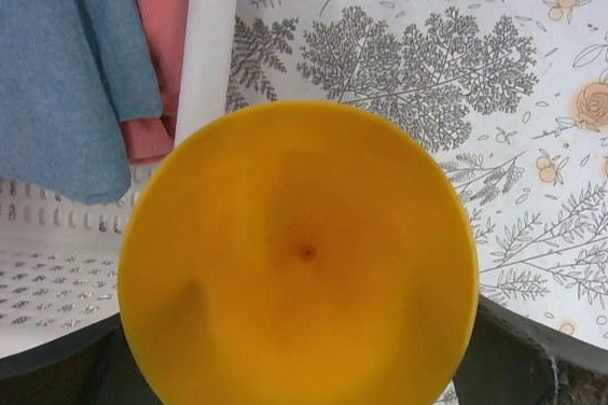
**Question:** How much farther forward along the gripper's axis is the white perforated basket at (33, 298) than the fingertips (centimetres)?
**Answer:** 2.0 centimetres.

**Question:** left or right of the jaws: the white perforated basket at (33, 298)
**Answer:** Left.

